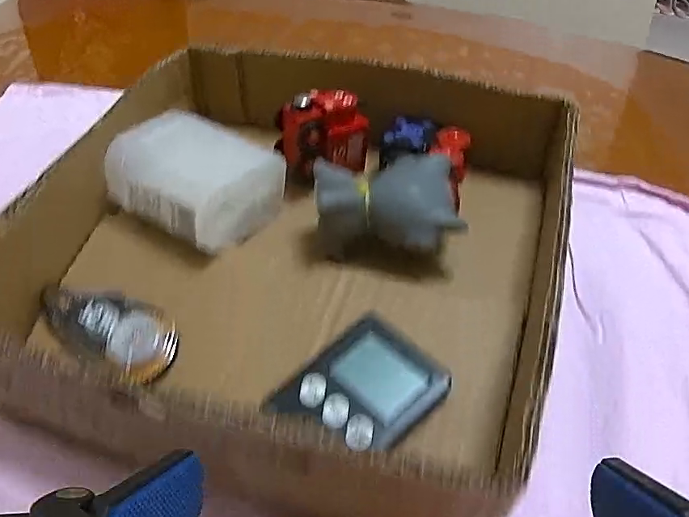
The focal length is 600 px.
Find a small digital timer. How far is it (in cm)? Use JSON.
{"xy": [367, 379], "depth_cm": 25.1}
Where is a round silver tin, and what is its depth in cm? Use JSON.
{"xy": [117, 322], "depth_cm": 25.5}
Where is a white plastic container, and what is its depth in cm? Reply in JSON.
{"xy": [194, 190], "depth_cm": 27.7}
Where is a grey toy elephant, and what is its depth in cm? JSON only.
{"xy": [386, 201], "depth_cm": 28.6}
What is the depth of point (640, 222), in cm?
35.9
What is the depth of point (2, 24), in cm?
55.8
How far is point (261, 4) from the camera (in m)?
0.556
